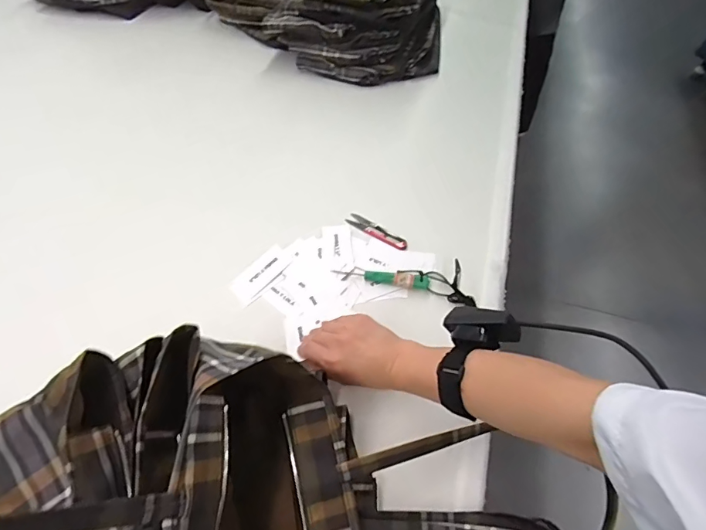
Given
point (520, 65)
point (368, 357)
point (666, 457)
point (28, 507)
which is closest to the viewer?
point (666, 457)

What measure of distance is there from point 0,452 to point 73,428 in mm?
99

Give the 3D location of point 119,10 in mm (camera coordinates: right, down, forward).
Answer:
(-597, -650, 1159)

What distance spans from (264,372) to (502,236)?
1.469 feet

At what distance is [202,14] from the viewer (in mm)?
1176

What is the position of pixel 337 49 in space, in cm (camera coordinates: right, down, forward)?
(-3.2, -45.5, 95.9)

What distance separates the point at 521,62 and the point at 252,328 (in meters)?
0.926

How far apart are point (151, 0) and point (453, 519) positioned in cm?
132.3

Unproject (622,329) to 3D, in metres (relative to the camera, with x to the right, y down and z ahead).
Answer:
(1.116, 0.267, 1.876)

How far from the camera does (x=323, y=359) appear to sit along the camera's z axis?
0.476 meters

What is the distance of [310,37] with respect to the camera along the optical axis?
0.957 m

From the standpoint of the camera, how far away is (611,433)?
295mm

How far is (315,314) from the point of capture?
1.938ft

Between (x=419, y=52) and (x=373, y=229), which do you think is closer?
(x=373, y=229)

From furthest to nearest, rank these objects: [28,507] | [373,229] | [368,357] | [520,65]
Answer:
[520,65]
[373,229]
[368,357]
[28,507]

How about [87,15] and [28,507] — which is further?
[87,15]

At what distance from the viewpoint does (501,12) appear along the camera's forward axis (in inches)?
46.30

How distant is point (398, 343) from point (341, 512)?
169 mm

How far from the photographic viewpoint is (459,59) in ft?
3.466

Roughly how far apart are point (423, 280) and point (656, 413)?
36.1 centimetres

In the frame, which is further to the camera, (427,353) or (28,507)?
(427,353)

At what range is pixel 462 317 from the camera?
45.1 centimetres

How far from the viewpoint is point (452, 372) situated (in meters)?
0.417
